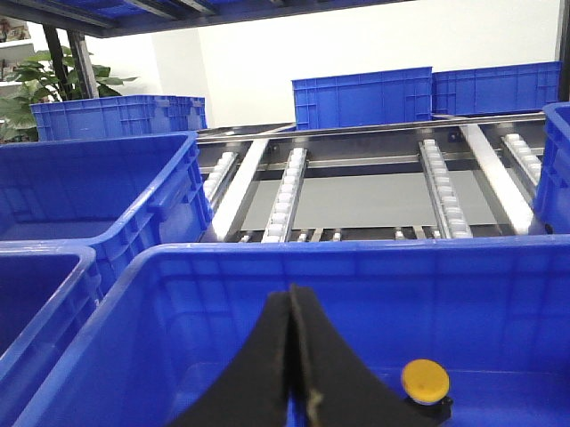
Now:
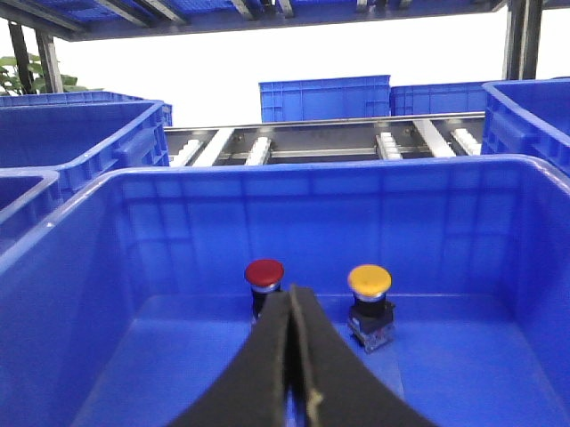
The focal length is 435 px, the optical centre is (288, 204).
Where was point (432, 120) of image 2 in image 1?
[480, 125]
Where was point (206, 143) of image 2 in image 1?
[240, 156]
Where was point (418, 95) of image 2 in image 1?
[461, 81]
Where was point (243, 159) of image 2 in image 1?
[280, 171]
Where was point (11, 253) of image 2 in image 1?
[50, 381]
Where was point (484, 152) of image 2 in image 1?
[544, 182]
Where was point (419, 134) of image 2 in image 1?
[466, 141]
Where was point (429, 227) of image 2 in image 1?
[490, 308]
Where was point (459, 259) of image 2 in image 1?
[522, 338]
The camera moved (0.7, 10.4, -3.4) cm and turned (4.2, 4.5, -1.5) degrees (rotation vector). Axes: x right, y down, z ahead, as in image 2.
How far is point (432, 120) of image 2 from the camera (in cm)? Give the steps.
In image 1: (480, 125)
Lens distortion: small
Without the rotation = (480, 125) rotated by (-4.2, -4.5, 1.5) degrees = (440, 164)
Disparity in y = 164 - 120 = 44 px
Pixels from centre = 164 - 204 = -40 px
Depth = (focal length · move down - pixels from centre · move ahead) / disparity = (435 · 10.4 - (-40) · (-3.4)) / 44 = (4524 - 136) / 44 = 4388 / 44 = 99.7 cm
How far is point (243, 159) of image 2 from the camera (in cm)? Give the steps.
In image 1: (280, 171)
Lens distortion: small
Without the rotation = (280, 171) rotated by (-4.2, -4.5, 1.5) degrees = (246, 202)
Disparity in y = 202 - 159 = 43 px
Pixels from centre = 202 - 204 = -2 px
Depth = (focal length · move down - pixels from centre · move ahead) / disparity = (435 · 10.4 - (-2) · (-3.4)) / 43 = (4524 - 6.8) / 43 = 4517.2 / 43 = 105.1 cm
